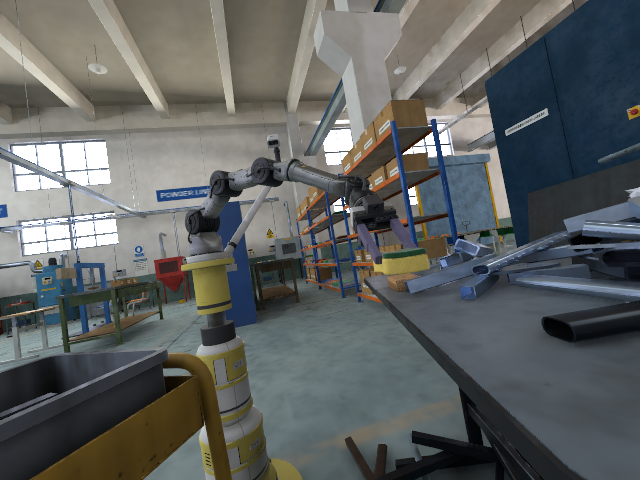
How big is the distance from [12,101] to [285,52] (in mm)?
8626

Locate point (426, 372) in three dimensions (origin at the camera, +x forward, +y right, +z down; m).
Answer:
(1.746, 0.667, 0.830)

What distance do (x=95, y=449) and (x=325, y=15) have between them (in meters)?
5.724

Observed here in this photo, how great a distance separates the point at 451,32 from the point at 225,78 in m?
7.008

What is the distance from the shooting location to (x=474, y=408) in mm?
976

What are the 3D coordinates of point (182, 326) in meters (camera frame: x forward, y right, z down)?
(4.732, -2.334, 1.468)

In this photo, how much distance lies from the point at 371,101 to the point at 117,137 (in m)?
9.831

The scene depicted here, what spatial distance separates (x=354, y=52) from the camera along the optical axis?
4579mm

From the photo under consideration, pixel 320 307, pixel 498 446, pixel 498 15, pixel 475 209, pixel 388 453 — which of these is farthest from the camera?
pixel 475 209

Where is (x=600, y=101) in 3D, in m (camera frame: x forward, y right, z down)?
(1.981, 1.994, -0.984)

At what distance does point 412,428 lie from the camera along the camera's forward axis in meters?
1.253

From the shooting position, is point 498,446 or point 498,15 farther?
point 498,15

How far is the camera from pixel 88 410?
0.330 m

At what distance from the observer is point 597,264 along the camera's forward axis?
0.466 meters

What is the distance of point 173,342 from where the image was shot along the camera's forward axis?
3.672 m

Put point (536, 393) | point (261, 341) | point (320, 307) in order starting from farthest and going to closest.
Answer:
point (320, 307) → point (261, 341) → point (536, 393)

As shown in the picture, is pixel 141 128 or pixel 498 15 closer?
pixel 498 15

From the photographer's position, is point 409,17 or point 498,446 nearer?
point 498,446

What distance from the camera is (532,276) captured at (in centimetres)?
49.9

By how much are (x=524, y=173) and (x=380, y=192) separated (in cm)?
148.5

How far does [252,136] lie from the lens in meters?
11.130

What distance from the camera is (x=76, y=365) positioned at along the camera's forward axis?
50.0 centimetres

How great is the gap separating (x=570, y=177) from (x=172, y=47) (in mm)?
9394
